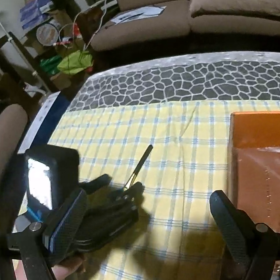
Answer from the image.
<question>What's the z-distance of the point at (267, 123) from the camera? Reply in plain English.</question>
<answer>In this image, the depth of the point at (267, 123) is roughly 184 mm.</answer>
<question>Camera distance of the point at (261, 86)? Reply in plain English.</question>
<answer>The camera sees the point at (261, 86) at a depth of 314 mm.</answer>
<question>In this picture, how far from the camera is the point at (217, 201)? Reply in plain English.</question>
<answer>The z-distance from the camera to the point at (217, 201) is 97 mm.</answer>
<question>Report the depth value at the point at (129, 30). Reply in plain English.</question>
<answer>The camera sees the point at (129, 30) at a depth of 848 mm.</answer>
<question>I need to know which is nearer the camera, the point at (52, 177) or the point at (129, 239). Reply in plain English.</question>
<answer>In the comparison between the point at (52, 177) and the point at (129, 239), the closer to the camera is the point at (52, 177).</answer>
